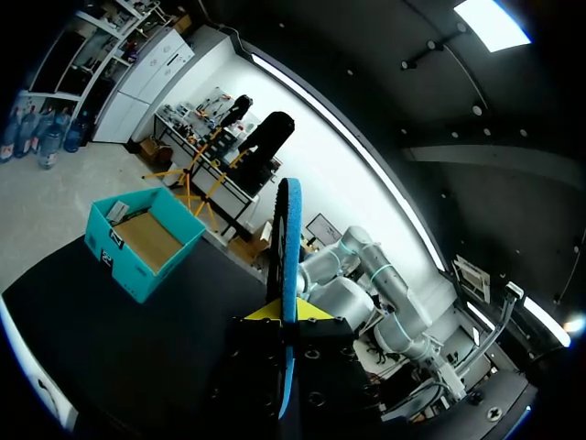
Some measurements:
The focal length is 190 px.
**Question:** The open teal box located at <146, 242> is how far from the camera, in m?
**Answer:** 0.59

**Question:** For this image, determine the depth of the surface at <406, 167>. Measure in m.
**Answer:** 2.84

**Question:** Please estimate how far the open teal box located at <146, 242> lies from the surface at <212, 147>. Measure in m.
**Answer:** 2.39

